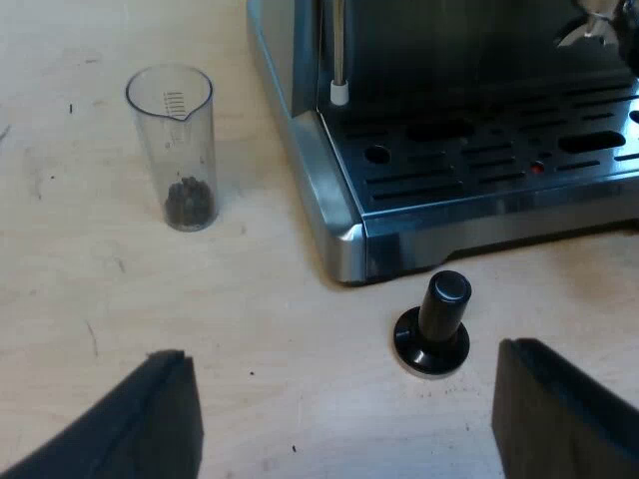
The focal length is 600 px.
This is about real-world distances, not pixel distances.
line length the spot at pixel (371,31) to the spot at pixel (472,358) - 232mm.
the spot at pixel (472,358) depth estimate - 402mm.
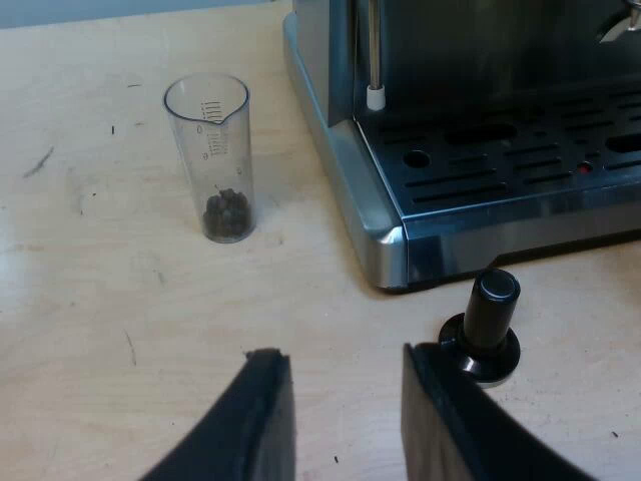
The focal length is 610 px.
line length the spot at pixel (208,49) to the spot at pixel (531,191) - 380mm.
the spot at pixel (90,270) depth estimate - 429mm.
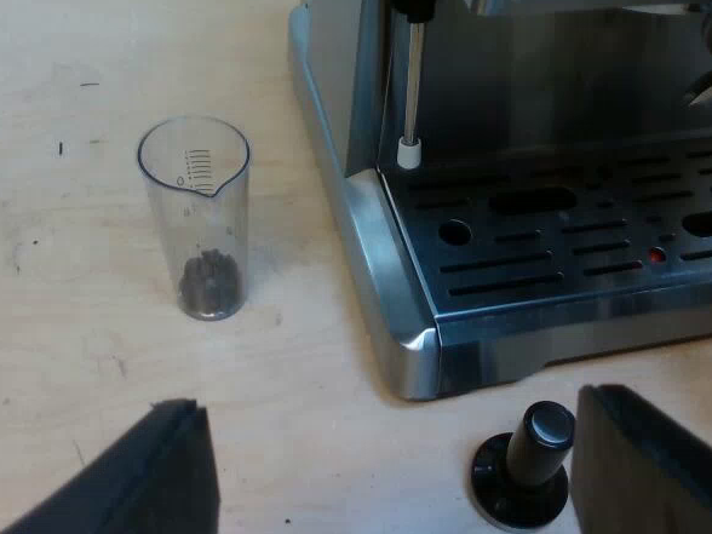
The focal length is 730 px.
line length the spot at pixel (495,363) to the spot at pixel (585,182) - 136mm.
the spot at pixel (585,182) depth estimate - 448mm.
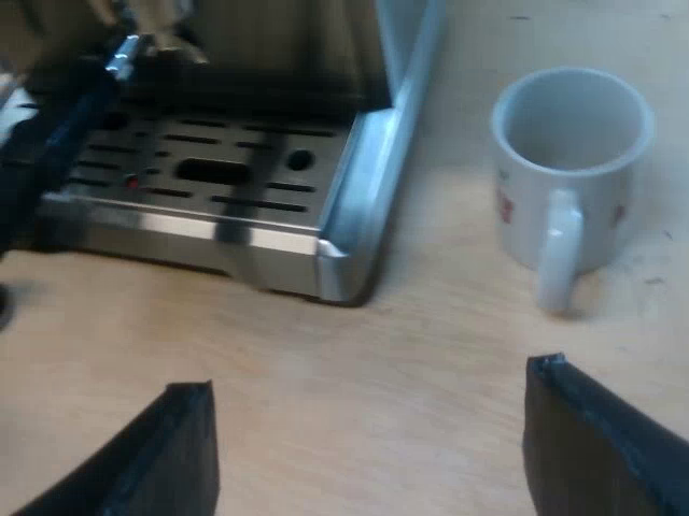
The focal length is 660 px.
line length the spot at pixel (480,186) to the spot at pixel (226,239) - 182mm.
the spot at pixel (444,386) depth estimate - 384mm.
